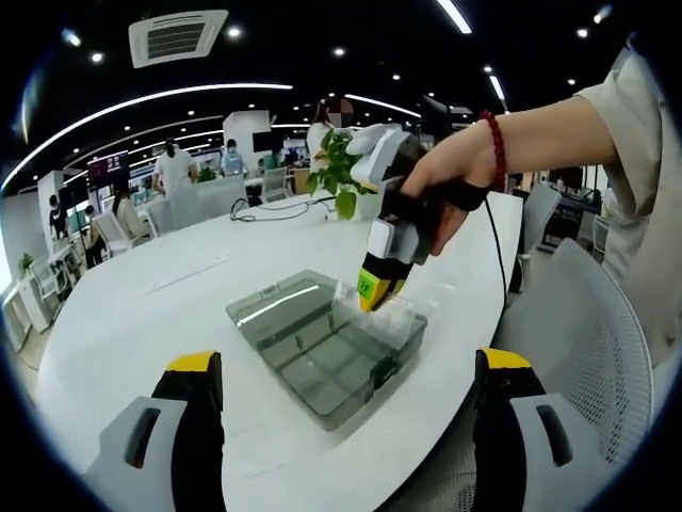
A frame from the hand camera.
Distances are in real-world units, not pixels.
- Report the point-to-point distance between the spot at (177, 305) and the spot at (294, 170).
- 453.6 cm.
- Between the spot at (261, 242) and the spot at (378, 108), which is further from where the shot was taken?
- The spot at (378, 108).
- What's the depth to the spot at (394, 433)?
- 15.8 cm.
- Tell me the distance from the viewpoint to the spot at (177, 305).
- 34.3 cm.
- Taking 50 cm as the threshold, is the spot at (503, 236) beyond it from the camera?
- Yep.
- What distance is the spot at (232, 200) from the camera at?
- 110.6 cm.
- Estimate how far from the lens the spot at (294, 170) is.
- 440.2 cm.
